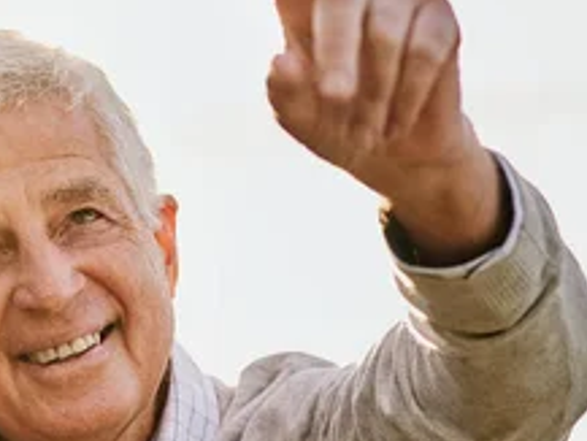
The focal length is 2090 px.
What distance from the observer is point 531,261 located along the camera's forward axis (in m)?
2.54

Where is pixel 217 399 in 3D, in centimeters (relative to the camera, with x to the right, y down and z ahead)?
(-12, 29, 339)

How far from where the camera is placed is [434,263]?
2544 millimetres

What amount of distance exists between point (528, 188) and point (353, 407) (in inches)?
18.5

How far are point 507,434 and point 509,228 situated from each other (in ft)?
1.01

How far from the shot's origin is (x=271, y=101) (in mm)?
2341

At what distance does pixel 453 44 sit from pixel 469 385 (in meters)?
0.50

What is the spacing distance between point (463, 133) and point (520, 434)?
0.46 metres

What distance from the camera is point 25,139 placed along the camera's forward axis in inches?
121

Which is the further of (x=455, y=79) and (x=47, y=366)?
(x=47, y=366)

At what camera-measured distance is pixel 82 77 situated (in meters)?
3.20

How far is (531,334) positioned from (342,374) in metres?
0.57

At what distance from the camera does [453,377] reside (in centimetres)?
265

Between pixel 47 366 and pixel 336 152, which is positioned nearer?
pixel 336 152

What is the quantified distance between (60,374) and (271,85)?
0.86 meters

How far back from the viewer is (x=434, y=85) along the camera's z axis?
7.70ft

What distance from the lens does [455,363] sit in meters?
2.62

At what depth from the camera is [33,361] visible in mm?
3063

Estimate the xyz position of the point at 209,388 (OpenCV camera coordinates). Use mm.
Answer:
(-135, 272, 3386)

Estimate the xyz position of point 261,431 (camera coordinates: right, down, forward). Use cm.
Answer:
(-5, 32, 317)
